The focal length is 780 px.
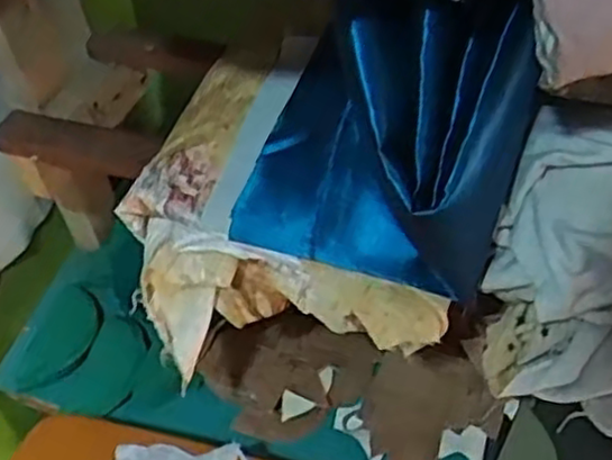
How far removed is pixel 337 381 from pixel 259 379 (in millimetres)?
77

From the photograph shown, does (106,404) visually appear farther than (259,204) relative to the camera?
Yes

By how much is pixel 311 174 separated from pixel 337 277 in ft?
0.24

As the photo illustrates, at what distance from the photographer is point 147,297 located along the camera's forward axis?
0.60m

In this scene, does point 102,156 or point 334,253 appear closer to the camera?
point 334,253

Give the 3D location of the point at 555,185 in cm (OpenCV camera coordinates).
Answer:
(16.2, -2.9, 50.4)

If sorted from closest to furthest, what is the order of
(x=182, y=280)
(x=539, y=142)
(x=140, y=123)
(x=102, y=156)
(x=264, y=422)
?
(x=539, y=142)
(x=182, y=280)
(x=102, y=156)
(x=264, y=422)
(x=140, y=123)

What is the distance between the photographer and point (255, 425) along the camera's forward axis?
2.513 feet

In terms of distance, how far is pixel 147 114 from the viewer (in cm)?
107.3

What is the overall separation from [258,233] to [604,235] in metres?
0.23

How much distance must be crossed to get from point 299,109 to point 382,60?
0.13 m

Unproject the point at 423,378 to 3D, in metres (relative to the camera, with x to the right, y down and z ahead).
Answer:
(0.115, 0.145, 0.761)

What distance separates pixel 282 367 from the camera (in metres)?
0.77

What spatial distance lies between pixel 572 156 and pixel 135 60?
47.5cm

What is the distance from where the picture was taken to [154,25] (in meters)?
0.79

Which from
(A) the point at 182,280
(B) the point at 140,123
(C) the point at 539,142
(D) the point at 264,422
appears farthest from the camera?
(B) the point at 140,123

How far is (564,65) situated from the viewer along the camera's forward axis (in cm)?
38.1

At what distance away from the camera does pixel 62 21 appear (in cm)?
76.0

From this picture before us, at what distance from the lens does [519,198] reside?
20.38 inches

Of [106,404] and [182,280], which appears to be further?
[106,404]

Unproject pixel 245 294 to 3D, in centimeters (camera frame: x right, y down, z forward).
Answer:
(-4.6, 4.9, 59.9)

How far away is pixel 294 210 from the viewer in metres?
0.54

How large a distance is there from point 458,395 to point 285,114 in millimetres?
343
